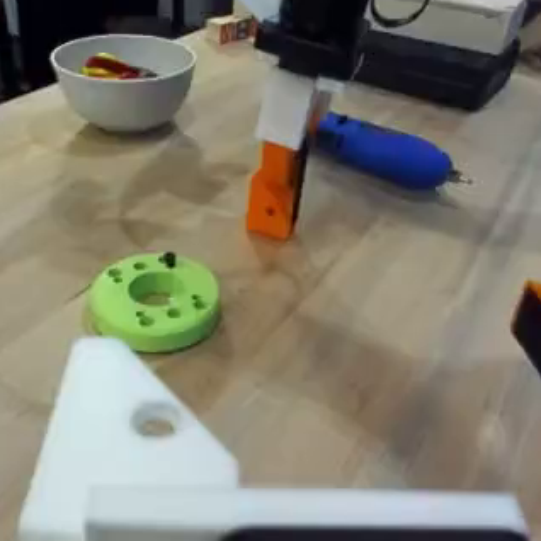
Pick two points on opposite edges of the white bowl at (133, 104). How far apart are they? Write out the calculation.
Real size ≈ 13.1 cm
Edges: (60, 82), (191, 82)
Size in the image = 191 - 60 = 131 px
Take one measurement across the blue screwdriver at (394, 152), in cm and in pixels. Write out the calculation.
Real size ≈ 4.6 cm
Edges: (385, 179), (401, 133)
Size in the image = sqrt((401 - 385)^2 + (179 - 133)^2) = 49 px
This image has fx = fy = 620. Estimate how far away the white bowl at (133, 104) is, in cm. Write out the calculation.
Distance from the camera = focal length * real size / size in the image = 620 * 13.1 / 131 = 62.0 cm
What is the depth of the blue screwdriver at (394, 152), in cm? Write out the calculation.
Distance from the camera = focal length * real size / size in the image = 620 * 4.6 / 49 = 58.2 cm
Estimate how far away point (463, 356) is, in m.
0.416
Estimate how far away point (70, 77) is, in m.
0.602
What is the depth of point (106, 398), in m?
0.139
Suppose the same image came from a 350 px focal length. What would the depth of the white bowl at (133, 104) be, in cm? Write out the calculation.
Distance from the camera = focal length * real size / size in the image = 350 * 13.1 / 131 = 35.0 cm
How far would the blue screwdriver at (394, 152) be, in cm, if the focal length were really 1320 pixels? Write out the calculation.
Distance from the camera = focal length * real size / size in the image = 1320 * 4.6 / 49 = 123.9 cm
